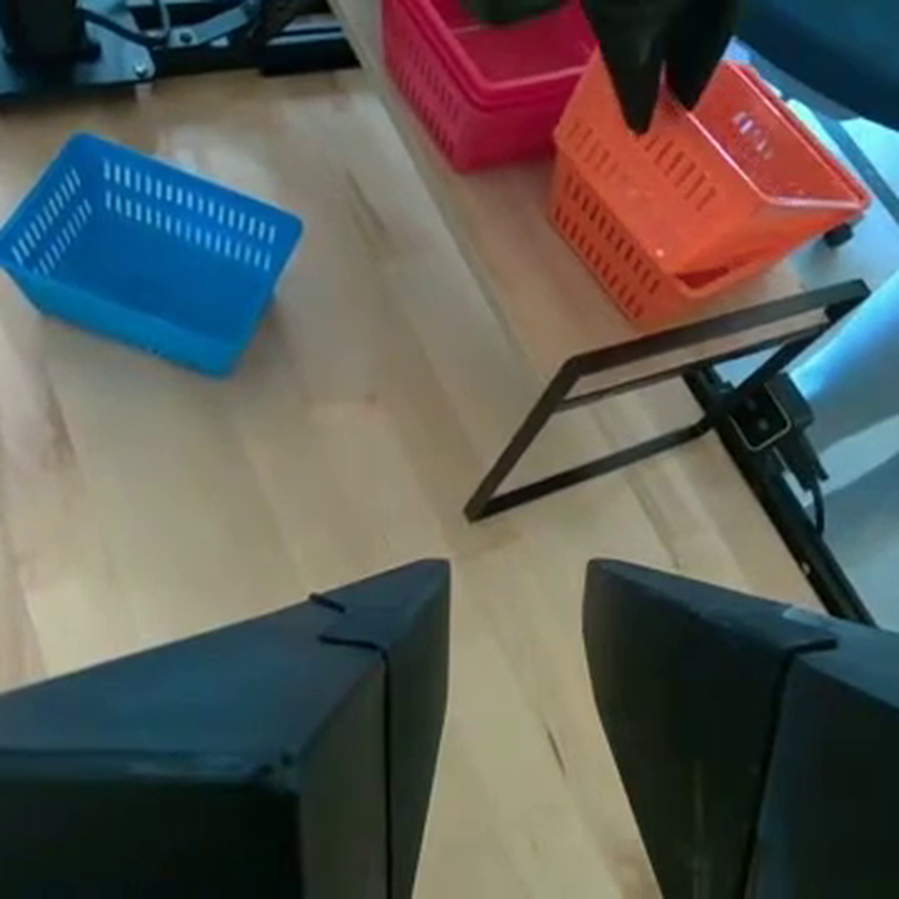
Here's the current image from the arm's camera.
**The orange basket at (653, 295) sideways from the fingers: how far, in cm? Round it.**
Right: 9 cm

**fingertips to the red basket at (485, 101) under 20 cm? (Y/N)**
N

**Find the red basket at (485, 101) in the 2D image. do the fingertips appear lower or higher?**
Lower

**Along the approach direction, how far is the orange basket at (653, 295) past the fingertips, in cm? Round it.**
Around 30 cm

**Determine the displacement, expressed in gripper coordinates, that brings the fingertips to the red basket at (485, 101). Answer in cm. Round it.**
Right: 1 cm, then up: 9 cm, then forward: 34 cm

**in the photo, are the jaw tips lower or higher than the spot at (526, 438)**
Lower

